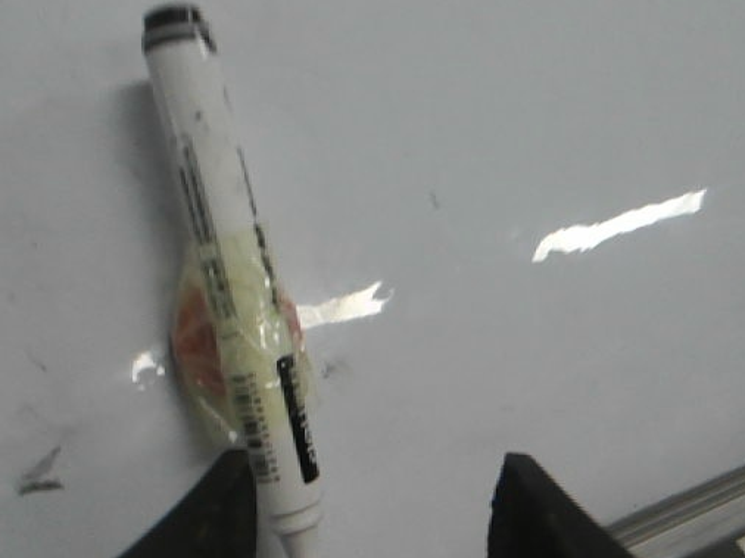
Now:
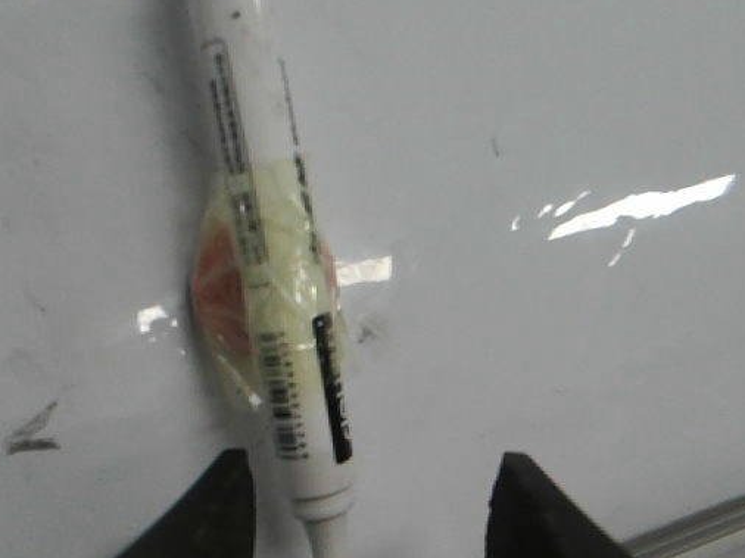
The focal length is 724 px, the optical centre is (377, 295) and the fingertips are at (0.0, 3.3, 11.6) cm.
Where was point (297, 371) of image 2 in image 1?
[266, 406]
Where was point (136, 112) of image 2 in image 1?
[117, 196]
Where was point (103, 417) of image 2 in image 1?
[101, 458]
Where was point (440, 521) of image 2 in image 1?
[408, 530]
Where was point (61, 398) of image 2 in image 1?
[63, 443]
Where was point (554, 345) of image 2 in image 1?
[504, 365]
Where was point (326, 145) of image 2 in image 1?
[283, 210]
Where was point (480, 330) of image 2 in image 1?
[435, 357]
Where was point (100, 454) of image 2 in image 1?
[99, 490]
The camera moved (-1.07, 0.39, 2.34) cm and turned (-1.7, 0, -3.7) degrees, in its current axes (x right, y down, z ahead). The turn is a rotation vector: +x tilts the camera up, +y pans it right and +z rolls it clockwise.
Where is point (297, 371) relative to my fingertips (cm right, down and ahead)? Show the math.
Same point in image 1: (266, 406)
Lens distortion: small
Corrected for the turn = (266, 406) rotated by (1.7, 0, 3.7) degrees = (260, 377)
Disparity in x = 260 - 297 = -37 px
Pixels from centre = 260 - 377 = -117 px
Depth = (focal length * move right - pixels from centre * move ahead) / disparity = (724 * (-1.07) - (-117) * 2.34) / (-37) = (-774.68 - (-273.78)) / (-37) = -500.9 / (-37) = 13.5 cm
Right of the camera = (x - centre x) * depth / focal length = (297 - 377) * 13.5 / 724 = -1.5 cm
Down from the camera = (y - centre y) * depth / focal length = (371 - 295) * 13.5 / 724 = 1.4 cm
From the fingertips = (right, down, depth) - fingertips = (-1.5, 1.4, 13.5) - (0.0, 3.3, 11.6) = (-1.5, -1.9, 1.9) cm
If I closed now, would that point be between the fingertips? no
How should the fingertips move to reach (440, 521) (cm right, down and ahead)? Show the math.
Same point in image 1: (408, 530)
Lens distortion: small
Corrected for the turn = (408, 530) rotated by (1.7, 0, 3.7) degrees = (393, 508)
Disparity in x = 393 - 440 = -47 px
Pixels from centre = 393 - 377 = 16 px
Depth = (focal length * move right - pixels from centre * move ahead) / disparity = (724 * (-1.07) - 16 * 2.34) / (-47) = (-774.68 - 37.44) / (-47) = -812.12 / (-47) = 17.3 cm
Right of the camera = (x - centre x) * depth / focal length = (440 - 377) * 17.3 / 724 = 1.5 cm
Down from the camera = (y - centre y) * depth / focal length = (521 - 295) * 17.3 / 724 = 5.4 cm
From the fingertips = (right, down, depth) - fingertips = (1.5, 5.4, 17.3) - (0.0, 3.3, 11.6) = (1.5, 2.1, 5.7) cm
If I closed now, would that point be between the fingertips? no
